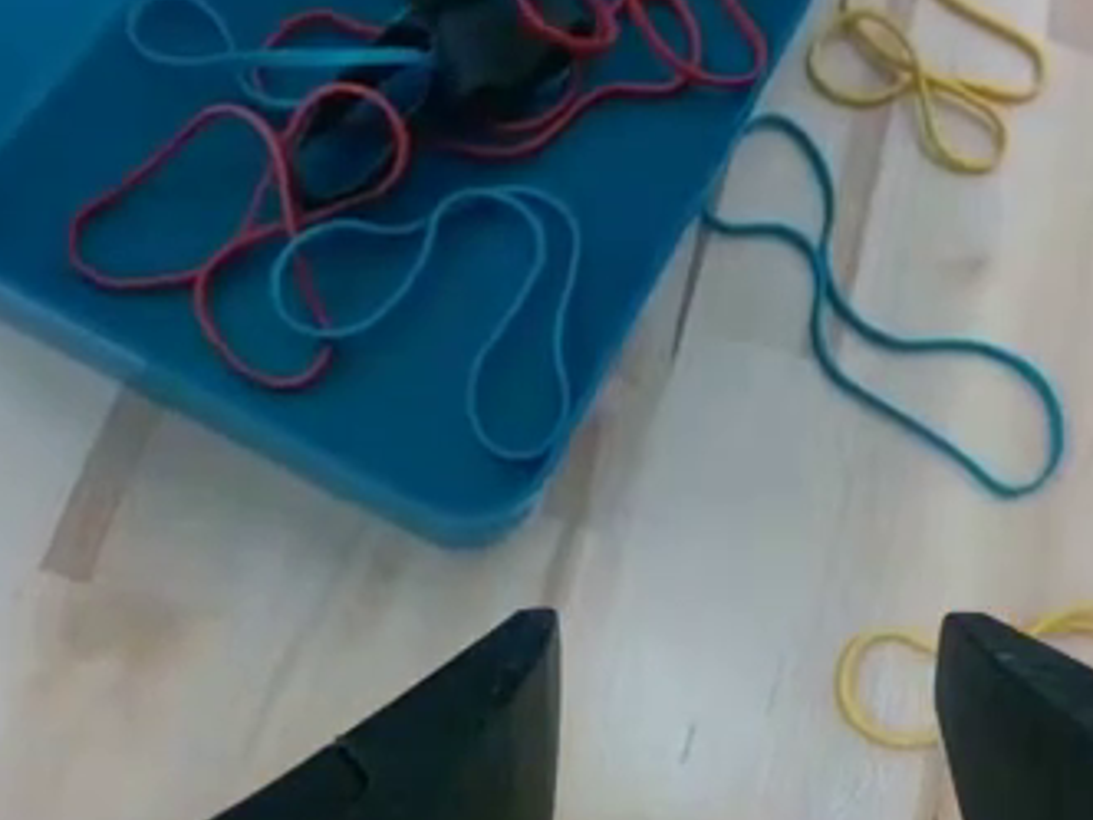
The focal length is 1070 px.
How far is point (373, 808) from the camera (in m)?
0.07
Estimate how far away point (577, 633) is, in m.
0.27
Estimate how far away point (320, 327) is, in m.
0.28
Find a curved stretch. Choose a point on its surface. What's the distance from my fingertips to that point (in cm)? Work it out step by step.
Where the fingertips would meet: at (757, 657), depth: about 11.0 cm
Curved stretch: at (864, 27), depth: about 33.6 cm
Forward = object depth - fingertip depth = 33.6 - 11.0 = 22.6 cm
Right of the fingertips: about 5.5 cm
Down from the fingertips: about -15.9 cm
Total distance = sqrt(forward^2 + right^2 + down^2) = sqrt(22.6^2 + 5.5^2 + (-15.9)^2) = 28.2 cm
